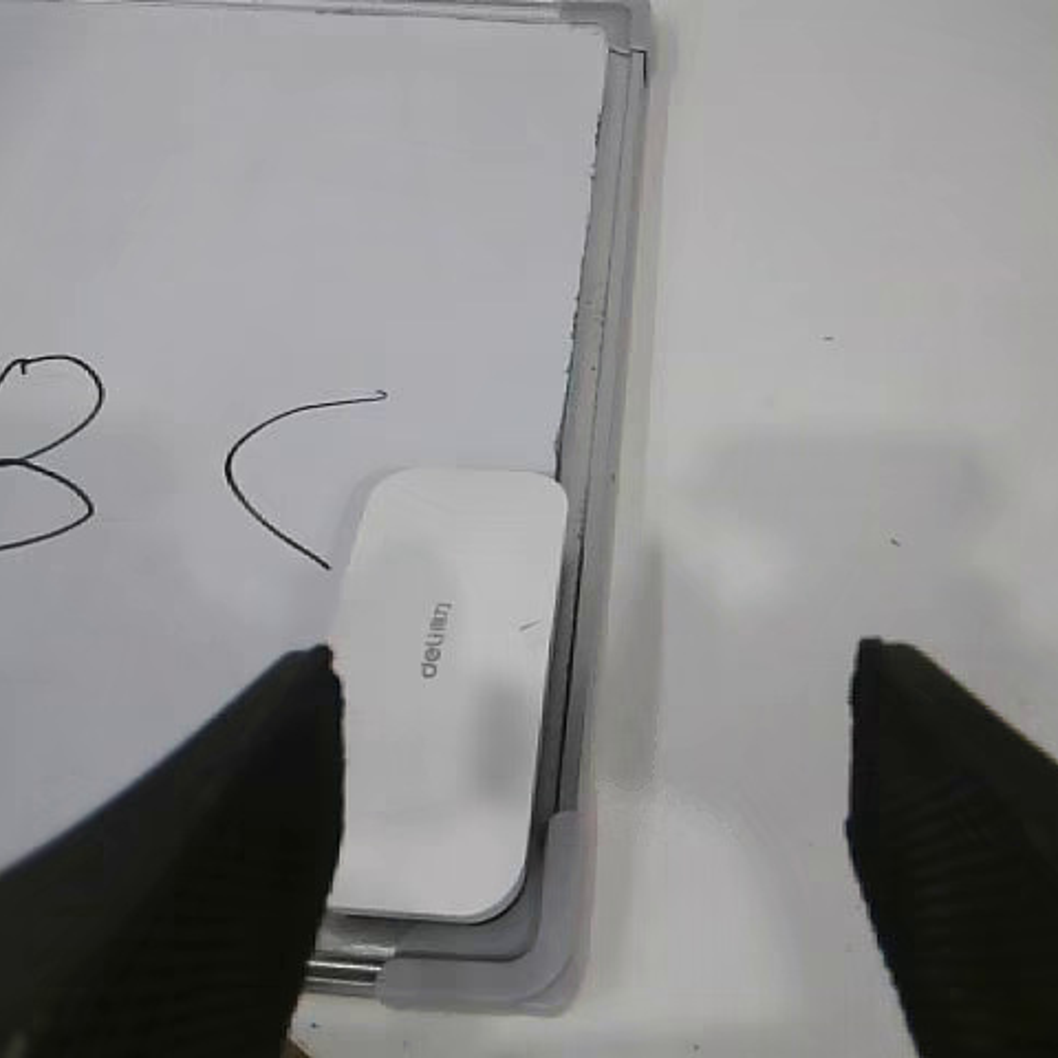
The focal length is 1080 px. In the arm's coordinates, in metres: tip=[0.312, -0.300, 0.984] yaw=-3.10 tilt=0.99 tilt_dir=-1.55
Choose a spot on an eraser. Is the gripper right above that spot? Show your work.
Eraser: at (448, 686)
Spot straight below the gripper: (565, 978)
Offset right in the picture ~ -0.031 m
Offset up in the picture ~ 0.068 m
Picture right, in the arm's axes = (cos(yaw), sin(yaw)) = (cos(-3.10), sin(-3.10)) = (-0.999, -0.042)
Picture up, in the arm's axes = (-sin(yaw), cos(yaw)) = (0.042, -0.999)
Move = offset right * picture right + offset up * picture up = -0.031 * (-0.999, -0.042) + 0.068 * (0.042, -0.999) = (0.034, -0.067) m
New position = tip + move = (0.312, -0.300) + (0.034, -0.067) = (0.346, -0.367) m
Length of the move = sqrt(0.034**2 + (-0.067)**2) = 0.075 m
Lined up (within 0.02 m)? 0.075 >= 0.02, so no
